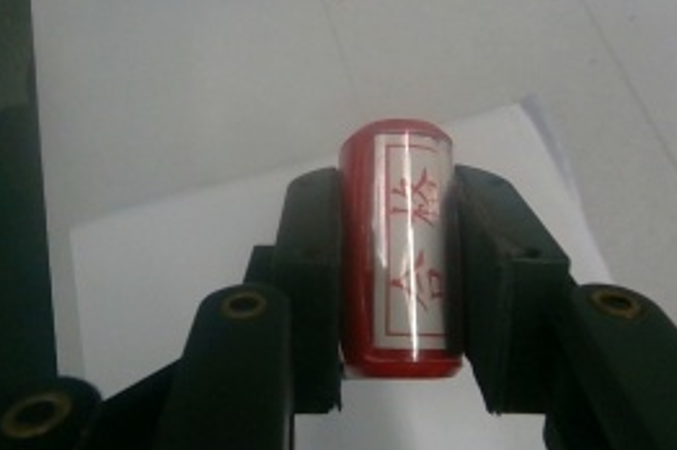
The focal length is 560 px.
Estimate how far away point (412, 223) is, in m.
0.092
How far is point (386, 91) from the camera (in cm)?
19.2
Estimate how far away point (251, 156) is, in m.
0.183
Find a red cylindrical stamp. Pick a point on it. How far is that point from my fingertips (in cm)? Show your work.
Where the fingertips would meet: at (389, 215), depth ≈ 11.2 cm
Red cylindrical stamp: at (401, 319), depth ≈ 8.6 cm
Ahead = object depth - fingertip depth = 8.6 - 11.2 = -2.6 cm
Right of the fingertips ≈ 0.0 cm
Down from the fingertips ≈ 1.4 cm
Straight-line distance = sqrt(ahead^2 + right^2 + down^2) = sqrt((-2.6)^2 + 0.0^2 + 1.4^2) = 3.0 cm
